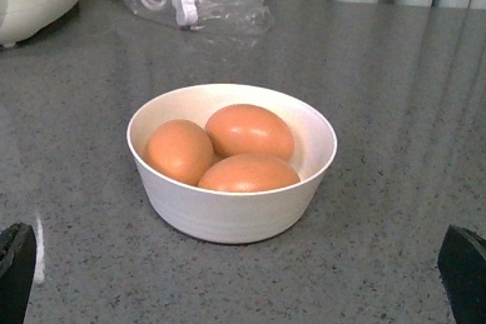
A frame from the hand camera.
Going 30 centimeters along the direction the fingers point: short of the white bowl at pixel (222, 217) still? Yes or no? No.
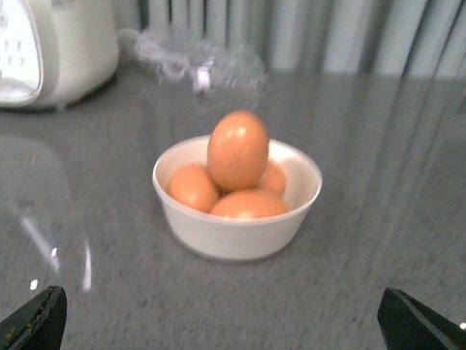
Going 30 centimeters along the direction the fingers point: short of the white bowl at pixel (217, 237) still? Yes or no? No.
